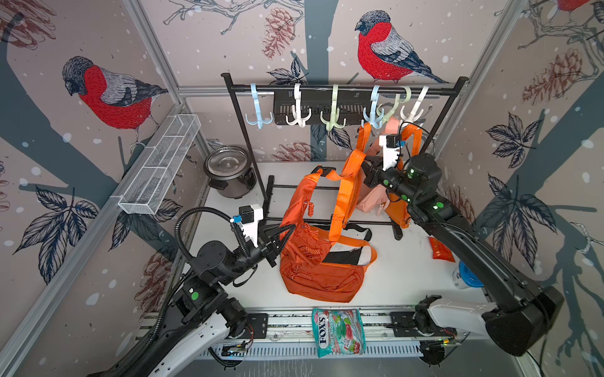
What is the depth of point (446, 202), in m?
0.521
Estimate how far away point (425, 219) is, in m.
0.509
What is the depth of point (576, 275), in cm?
56.3
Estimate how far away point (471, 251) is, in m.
0.455
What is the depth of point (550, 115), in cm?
60.2
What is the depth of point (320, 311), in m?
0.760
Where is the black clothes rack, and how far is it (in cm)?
(434, 85), 93.6 cm
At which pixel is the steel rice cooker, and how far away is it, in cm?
(229, 171), 98.4 cm
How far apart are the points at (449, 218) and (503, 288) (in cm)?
14.8
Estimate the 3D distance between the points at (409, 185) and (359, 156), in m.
0.163
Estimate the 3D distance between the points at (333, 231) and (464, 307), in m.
0.377
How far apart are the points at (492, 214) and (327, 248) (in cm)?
61.8
